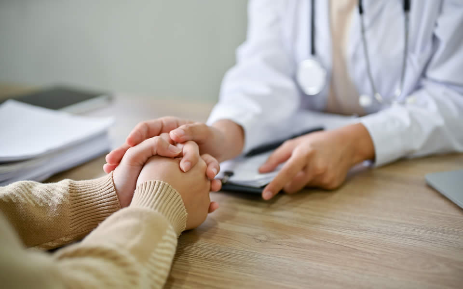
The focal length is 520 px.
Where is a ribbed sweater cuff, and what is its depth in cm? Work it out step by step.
Location: (91, 202)
Edge pixels: (71, 229), (112, 172)
Size in the image = sqrt((112 - 71)^2 + (229 - 172)^2) = 70 px
Real size ≈ 8.3 cm
Distance from the camera = focal length * real size / size in the image = 520 * 8.3 / 70 = 61.7 cm
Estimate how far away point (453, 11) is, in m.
0.800
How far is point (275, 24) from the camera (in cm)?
94.7
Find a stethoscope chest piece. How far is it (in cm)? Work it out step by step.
Location: (311, 76)
Edge pixels: (308, 58), (314, 95)
Size in the image = sqrt((314 - 308)^2 + (95 - 58)^2) = 37 px
Real size ≈ 6.6 cm
Distance from the camera = focal length * real size / size in the image = 520 * 6.6 / 37 = 92.8 cm
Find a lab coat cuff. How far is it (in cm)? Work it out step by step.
Location: (385, 136)
Edge pixels: (379, 111), (391, 161)
Size in the image = sqrt((391 - 379)^2 + (161 - 111)^2) = 51 px
Real size ≈ 7.7 cm
Distance from the camera = focal length * real size / size in the image = 520 * 7.7 / 51 = 78.5 cm
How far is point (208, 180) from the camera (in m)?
0.649
